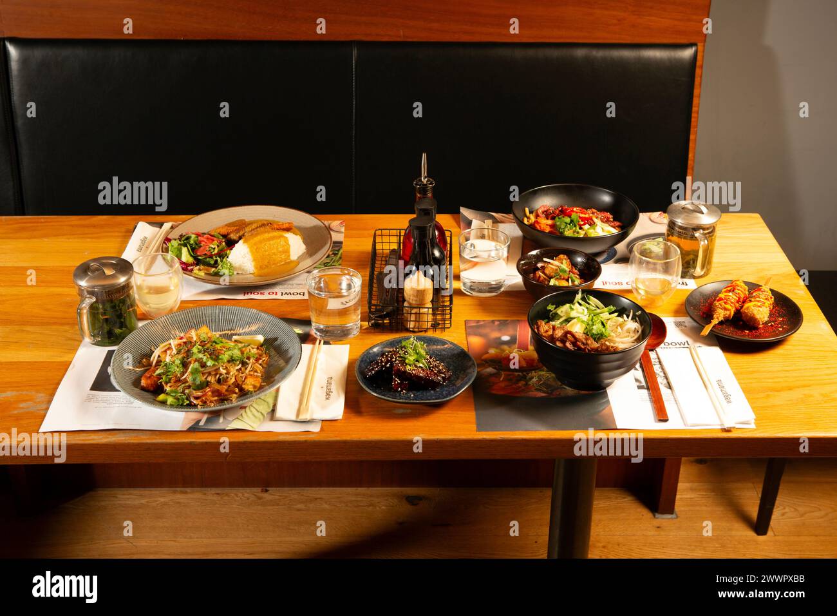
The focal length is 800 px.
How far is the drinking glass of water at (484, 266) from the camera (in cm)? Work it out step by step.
Opposite edges: (484, 226), (484, 297)
Actual size ≈ 14.7 cm
Size in pixels = 297 - 226 = 71 px
Distance from the camera = focal length * actual size / size in pixels = 800 * 14.7 / 71 = 165.6 cm
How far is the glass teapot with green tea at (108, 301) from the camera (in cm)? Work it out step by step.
Opposite edges: (104, 256), (104, 347)
Actual size ≈ 16.3 cm
Size in pixels = 347 - 256 = 91 px
Distance from the camera = focal length * actual size / size in pixels = 800 * 16.3 / 91 = 143.3 cm
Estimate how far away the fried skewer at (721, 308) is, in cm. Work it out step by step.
Opposite edges: (745, 284), (700, 335)
Actual size ≈ 13.0 cm
Size in pixels = sqrt((745 - 700)^2 + (335 - 284)^2) = 68 px
Distance from the camera = focal length * actual size / size in pixels = 800 * 13.0 / 68 = 152.9 cm
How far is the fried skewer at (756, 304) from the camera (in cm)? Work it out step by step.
Opposite edges: (768, 286), (748, 326)
Actual size ≈ 8.3 cm
Size in pixels = sqrt((768 - 748)^2 + (326 - 286)^2) = 45 px
Distance from the camera = focal length * actual size / size in pixels = 800 * 8.3 / 45 = 147.6 cm
